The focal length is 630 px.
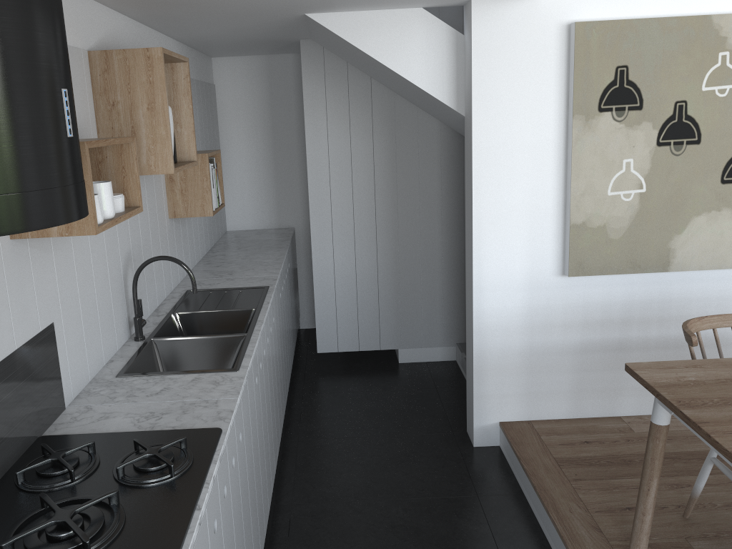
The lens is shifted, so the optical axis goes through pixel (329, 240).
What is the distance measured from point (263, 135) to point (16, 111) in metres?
4.10

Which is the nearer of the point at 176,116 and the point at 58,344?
the point at 58,344

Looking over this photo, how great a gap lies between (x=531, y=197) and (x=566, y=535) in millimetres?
1524

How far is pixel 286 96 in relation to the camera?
5.07 metres

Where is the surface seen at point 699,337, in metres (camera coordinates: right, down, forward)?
(1.43, 0.37, 2.44)

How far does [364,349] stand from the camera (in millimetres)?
4573

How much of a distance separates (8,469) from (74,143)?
3.31 ft

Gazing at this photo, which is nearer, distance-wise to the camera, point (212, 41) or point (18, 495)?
point (18, 495)

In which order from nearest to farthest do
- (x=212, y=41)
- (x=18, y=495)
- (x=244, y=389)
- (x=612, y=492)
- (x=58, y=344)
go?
1. (x=18, y=495)
2. (x=58, y=344)
3. (x=244, y=389)
4. (x=612, y=492)
5. (x=212, y=41)

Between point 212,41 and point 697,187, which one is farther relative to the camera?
point 212,41

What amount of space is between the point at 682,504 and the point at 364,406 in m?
1.82

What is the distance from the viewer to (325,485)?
10.3ft

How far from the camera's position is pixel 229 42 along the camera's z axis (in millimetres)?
4116

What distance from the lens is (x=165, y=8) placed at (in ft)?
9.13

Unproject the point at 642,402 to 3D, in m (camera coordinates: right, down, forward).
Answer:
(1.66, 0.86, 3.35)

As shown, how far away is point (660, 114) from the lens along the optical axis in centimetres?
300

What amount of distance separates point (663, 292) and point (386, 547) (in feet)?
6.16

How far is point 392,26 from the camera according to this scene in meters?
3.14

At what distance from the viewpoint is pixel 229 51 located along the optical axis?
4666mm

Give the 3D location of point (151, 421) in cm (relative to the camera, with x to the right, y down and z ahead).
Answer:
(-55, 56, 196)

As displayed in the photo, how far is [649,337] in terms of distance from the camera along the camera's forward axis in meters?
3.28

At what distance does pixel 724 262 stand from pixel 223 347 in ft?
8.15

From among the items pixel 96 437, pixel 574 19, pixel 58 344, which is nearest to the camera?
pixel 96 437
